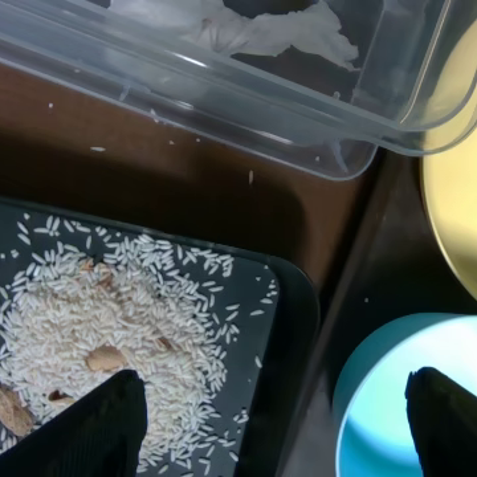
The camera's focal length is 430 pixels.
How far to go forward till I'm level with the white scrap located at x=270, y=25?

roughly 132 millimeters

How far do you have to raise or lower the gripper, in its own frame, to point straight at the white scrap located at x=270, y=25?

up 73 millimeters

